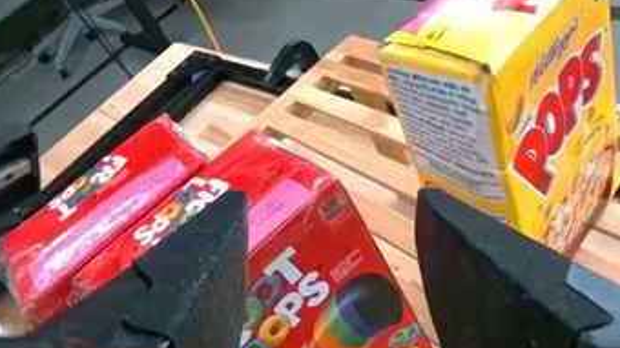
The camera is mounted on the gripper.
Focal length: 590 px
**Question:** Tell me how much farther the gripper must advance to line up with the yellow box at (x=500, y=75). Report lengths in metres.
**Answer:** 0.064 m.

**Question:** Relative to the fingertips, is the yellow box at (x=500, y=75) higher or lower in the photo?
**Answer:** Higher.

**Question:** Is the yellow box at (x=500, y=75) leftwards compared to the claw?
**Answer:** No.

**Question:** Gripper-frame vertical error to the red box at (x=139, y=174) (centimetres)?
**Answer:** Down 2.8 cm.

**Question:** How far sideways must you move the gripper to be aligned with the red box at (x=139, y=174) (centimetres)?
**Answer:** Left 5.6 cm.

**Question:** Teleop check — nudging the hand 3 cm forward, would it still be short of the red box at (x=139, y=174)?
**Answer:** Yes.

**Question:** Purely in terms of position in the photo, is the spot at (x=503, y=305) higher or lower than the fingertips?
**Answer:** Lower.

